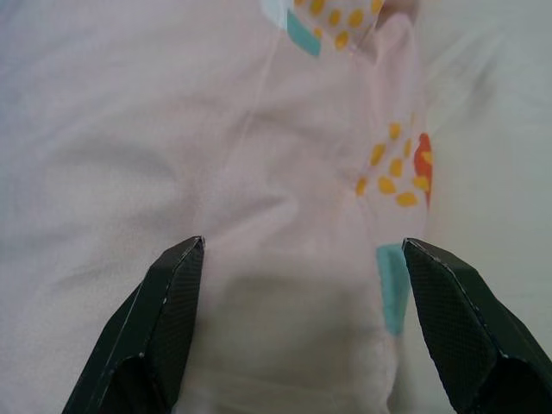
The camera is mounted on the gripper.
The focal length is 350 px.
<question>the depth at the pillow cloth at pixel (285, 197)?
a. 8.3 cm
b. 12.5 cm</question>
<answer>b. 12.5 cm</answer>
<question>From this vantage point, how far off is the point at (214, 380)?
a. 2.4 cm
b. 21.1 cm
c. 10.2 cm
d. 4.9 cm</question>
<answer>c. 10.2 cm</answer>
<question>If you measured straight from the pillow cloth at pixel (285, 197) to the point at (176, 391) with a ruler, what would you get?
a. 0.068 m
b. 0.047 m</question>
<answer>a. 0.068 m</answer>
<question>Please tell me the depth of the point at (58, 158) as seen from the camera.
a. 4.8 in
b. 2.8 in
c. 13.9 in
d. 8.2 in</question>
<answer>a. 4.8 in</answer>
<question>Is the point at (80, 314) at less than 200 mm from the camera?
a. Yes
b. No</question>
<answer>a. Yes</answer>
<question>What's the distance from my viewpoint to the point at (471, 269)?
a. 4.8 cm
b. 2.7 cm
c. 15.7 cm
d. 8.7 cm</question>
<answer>d. 8.7 cm</answer>
